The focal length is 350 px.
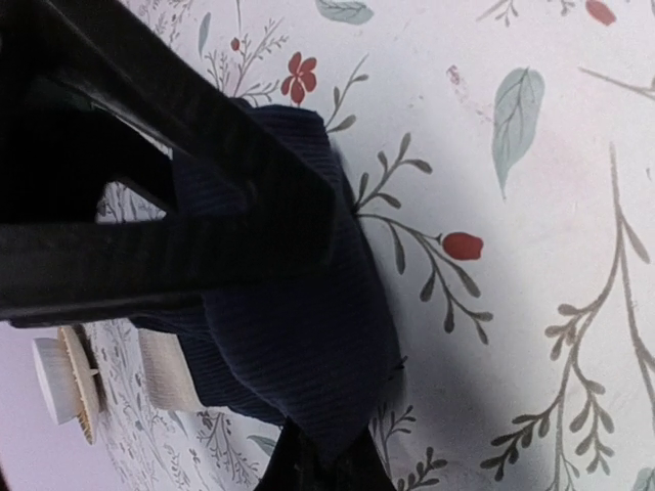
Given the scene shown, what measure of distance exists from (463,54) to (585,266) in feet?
0.196

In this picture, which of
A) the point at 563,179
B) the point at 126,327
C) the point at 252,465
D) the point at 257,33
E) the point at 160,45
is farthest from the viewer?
the point at 126,327

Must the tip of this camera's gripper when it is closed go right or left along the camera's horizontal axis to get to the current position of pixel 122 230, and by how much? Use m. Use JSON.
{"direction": "left", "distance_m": 0.026}

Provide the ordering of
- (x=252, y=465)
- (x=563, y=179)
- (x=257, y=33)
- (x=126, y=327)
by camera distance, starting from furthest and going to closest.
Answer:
(x=126, y=327) > (x=252, y=465) > (x=257, y=33) > (x=563, y=179)

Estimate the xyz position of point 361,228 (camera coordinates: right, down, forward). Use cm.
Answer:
(1.1, -0.3, 10.0)

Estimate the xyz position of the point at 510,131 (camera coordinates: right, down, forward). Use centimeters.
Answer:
(4.4, -2.6, 7.2)

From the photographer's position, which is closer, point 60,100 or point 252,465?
point 60,100

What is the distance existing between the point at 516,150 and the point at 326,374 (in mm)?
66

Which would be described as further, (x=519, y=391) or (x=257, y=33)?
(x=257, y=33)

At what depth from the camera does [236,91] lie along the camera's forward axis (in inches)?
5.29

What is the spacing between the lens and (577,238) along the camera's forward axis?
2.51 inches

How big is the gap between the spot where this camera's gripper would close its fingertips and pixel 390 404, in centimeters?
2.0

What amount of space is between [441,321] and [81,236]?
0.082 metres

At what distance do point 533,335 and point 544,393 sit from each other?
0.016 metres

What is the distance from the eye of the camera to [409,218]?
91 millimetres

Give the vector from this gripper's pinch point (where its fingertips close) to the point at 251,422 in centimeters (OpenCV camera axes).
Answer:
(-3.4, 3.2, 4.9)

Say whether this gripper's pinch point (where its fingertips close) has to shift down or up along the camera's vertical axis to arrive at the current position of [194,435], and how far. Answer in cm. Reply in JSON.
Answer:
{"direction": "down", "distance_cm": 6.9}

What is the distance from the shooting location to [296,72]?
11.3cm

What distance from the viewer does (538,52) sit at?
64mm

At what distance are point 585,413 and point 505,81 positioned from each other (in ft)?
0.274

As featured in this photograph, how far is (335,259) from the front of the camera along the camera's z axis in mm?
77

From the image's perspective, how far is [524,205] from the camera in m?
0.071

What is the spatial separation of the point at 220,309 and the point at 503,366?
0.068 metres

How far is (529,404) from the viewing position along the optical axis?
71 millimetres

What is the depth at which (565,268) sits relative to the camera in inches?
2.59

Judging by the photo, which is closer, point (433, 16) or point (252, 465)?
point (433, 16)

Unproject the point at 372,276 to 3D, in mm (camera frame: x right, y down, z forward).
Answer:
(12, 9, 88)
